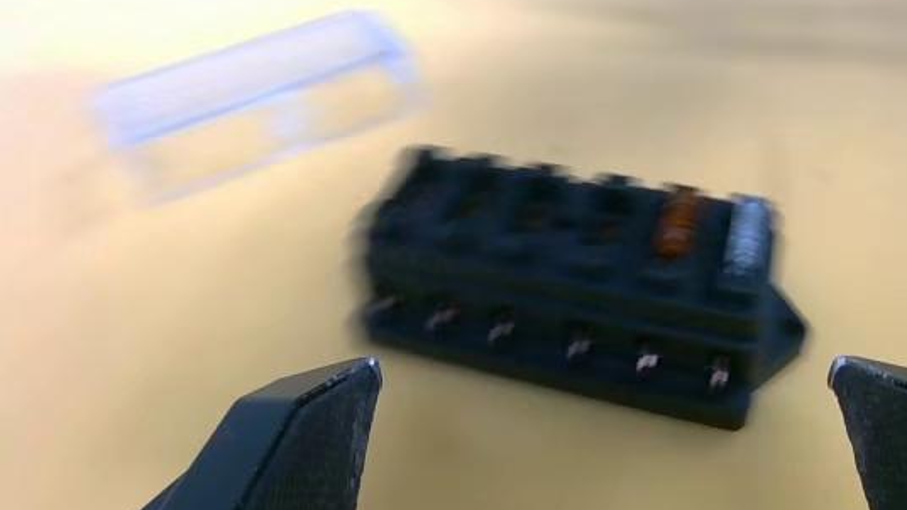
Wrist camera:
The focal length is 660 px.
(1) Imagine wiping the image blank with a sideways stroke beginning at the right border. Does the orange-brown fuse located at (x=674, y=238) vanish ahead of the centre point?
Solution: Yes.
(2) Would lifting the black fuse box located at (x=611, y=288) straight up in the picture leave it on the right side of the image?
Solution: Yes.
